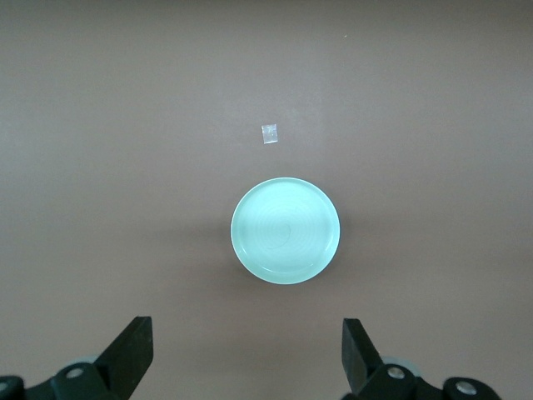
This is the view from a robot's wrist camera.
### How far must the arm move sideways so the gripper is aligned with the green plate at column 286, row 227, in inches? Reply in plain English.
That's 1.5 inches to the right.

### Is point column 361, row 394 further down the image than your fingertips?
Yes.

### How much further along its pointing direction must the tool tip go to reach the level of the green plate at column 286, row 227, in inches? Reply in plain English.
15.6 inches more.

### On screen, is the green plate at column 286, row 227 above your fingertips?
Yes.

